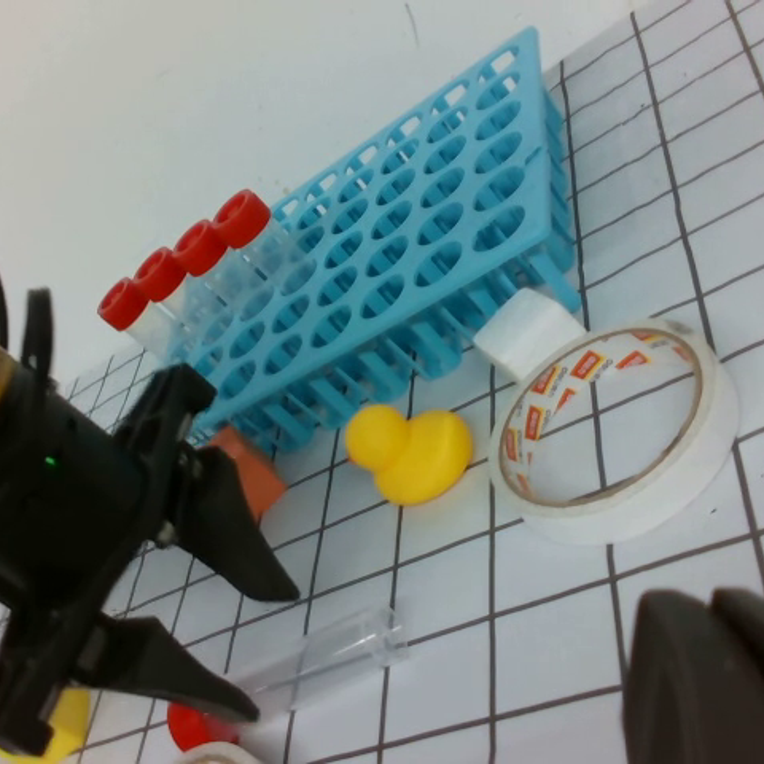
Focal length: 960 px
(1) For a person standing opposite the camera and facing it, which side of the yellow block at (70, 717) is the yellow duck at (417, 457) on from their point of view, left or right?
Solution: left
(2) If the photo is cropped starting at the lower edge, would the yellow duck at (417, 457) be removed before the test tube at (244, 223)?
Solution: yes
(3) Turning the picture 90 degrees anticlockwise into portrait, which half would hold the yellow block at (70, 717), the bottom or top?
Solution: bottom
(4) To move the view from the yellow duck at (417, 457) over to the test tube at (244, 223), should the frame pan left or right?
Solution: left
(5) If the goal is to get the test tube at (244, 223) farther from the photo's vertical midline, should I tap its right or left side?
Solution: right
